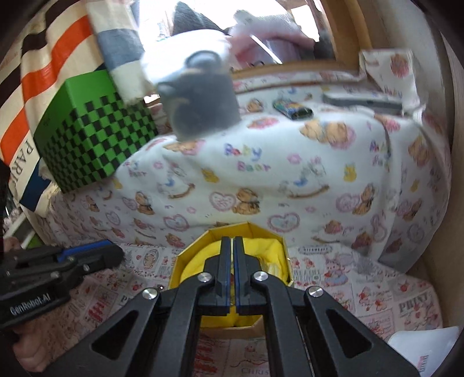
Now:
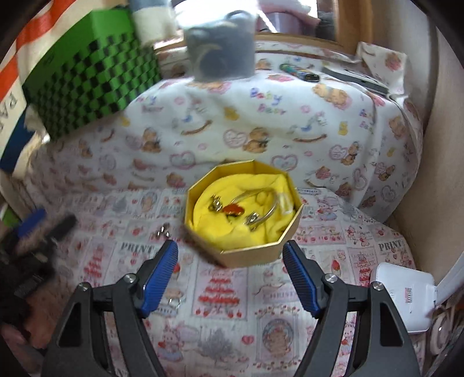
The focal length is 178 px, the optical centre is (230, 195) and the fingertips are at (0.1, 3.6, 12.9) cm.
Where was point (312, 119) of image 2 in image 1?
[306, 170]
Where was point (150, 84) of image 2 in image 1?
[143, 143]
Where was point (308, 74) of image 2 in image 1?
[297, 111]
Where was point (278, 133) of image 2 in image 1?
[267, 192]
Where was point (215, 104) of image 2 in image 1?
[192, 166]
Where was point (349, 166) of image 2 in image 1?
[363, 215]
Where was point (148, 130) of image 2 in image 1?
[139, 193]
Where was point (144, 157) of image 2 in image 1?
[142, 217]
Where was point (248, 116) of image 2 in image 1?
[228, 177]
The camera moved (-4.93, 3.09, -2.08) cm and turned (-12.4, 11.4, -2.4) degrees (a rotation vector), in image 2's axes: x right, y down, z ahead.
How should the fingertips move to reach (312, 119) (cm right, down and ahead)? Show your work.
In image 1: (306, 170)
Lens distortion: too large to triangulate
Estimated depth ≈ 16.1 cm
Right of the camera ≈ 8.6 cm
Down from the camera ≈ -8.0 cm
Offset = (right, down, depth) - fingertips = (8.6, -8.0, 16.1) - (0.1, 3.6, 12.9) = (8.5, -11.6, 3.2) cm
Between the fingers? no
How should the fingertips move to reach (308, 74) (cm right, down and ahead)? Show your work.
In image 1: (297, 111)
Lens distortion: too large to triangulate
Estimated depth ≈ 14.6 cm
Right of the camera ≈ 8.4 cm
Down from the camera ≈ -13.2 cm
Offset = (right, down, depth) - fingertips = (8.4, -13.2, 14.6) - (0.1, 3.6, 12.9) = (8.3, -16.8, 1.7) cm
Between the fingers? no
